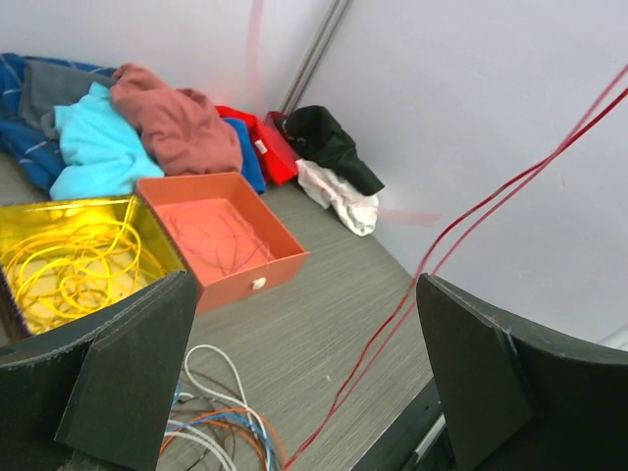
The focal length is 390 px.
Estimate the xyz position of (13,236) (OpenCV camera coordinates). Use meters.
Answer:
(-0.337, -0.001, 0.426)

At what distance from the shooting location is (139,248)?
499 millimetres

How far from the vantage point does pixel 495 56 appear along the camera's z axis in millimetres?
678

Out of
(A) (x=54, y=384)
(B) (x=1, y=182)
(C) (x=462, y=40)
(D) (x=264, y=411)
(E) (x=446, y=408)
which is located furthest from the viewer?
(C) (x=462, y=40)

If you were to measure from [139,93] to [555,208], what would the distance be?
695mm

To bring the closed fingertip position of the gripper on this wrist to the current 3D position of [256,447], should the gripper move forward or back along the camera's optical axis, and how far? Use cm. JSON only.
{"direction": "forward", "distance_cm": 25.3}

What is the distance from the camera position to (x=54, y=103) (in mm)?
531

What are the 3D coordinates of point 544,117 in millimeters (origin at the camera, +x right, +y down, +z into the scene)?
(390, -205, 648)

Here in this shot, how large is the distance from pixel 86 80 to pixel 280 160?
1.128 ft

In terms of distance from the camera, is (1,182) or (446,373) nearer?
(446,373)

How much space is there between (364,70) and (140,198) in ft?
1.887

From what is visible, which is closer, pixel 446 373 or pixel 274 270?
pixel 446 373

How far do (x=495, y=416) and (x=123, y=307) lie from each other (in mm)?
97

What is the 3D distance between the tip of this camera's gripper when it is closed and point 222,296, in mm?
365

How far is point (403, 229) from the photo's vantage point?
0.852m

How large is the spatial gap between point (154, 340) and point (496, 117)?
2.422ft

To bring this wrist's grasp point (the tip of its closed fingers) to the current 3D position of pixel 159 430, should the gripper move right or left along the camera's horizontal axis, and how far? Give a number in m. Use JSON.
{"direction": "left", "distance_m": 0.043}

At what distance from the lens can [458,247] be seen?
30.79 inches

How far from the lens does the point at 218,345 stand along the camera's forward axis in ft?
1.537

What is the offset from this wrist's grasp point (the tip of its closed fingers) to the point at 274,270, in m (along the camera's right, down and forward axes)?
(-0.053, 0.027, 0.391)

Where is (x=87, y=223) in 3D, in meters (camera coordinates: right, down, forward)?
(-0.285, -0.018, 0.481)

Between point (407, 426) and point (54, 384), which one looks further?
point (407, 426)

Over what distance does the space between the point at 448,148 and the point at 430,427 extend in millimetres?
505

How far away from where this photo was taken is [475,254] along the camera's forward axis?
76.2 centimetres

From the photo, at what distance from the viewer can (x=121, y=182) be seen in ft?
1.642

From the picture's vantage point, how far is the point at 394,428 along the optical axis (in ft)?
1.698

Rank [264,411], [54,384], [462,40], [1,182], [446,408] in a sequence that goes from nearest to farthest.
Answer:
1. [54,384]
2. [446,408]
3. [264,411]
4. [1,182]
5. [462,40]
